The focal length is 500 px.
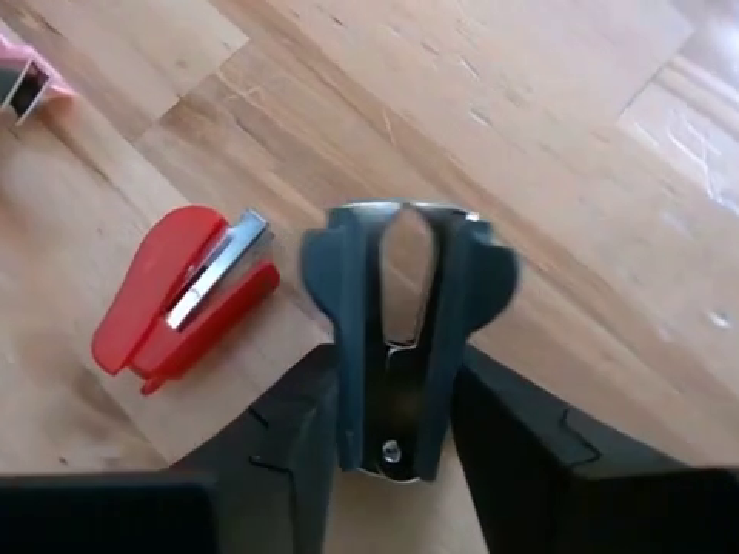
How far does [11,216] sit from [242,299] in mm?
64

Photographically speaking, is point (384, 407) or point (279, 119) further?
point (279, 119)

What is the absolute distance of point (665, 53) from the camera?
126 millimetres

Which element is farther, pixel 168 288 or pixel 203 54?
pixel 203 54

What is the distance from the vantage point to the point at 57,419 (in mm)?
104

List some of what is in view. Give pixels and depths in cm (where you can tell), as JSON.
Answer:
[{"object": "dark stapler remover", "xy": [407, 325]}, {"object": "red mini stapler", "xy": [190, 314], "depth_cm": 9.5}]

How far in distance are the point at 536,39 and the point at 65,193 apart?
0.122 meters

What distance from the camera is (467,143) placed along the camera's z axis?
0.120 m

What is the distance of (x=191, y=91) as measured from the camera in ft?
0.405

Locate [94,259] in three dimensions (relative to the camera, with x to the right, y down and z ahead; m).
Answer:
(-0.064, -0.004, 0.112)

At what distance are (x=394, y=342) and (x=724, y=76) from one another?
0.349 feet

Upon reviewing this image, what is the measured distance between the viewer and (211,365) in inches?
4.19

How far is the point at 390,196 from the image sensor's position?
0.381 feet

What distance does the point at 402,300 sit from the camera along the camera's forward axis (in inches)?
4.13

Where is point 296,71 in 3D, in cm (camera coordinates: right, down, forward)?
(-1.9, -5.2, 12.5)

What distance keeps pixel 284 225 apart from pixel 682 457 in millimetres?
97

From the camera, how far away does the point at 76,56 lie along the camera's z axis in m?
0.126

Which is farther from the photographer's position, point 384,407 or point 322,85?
point 322,85
